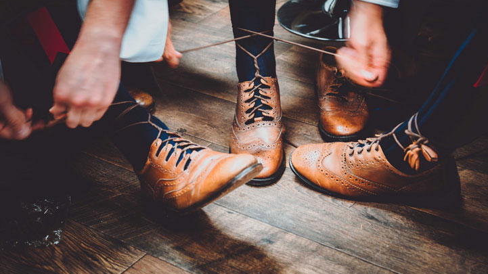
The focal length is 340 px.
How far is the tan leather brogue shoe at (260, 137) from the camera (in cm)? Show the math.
Opposite edges: (256, 76), (259, 185)
Physical size parallel to the image plane ≈ 27.9 cm
Size in pixels = √((259 − 256)² + (185 − 76)²) = 109 px
Depth = focal length × physical size ÷ size in pixels = 340 × 27.9 ÷ 109 = 87.0 cm
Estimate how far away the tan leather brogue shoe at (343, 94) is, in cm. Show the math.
Opposite edges: (331, 54), (337, 140)
Physical size parallel to the image plane ≈ 23.8 cm
Size in pixels = √((337 − 331)² + (140 − 54)²) = 86 px
Depth = focal length × physical size ÷ size in pixels = 340 × 23.8 ÷ 86 = 94.1 cm
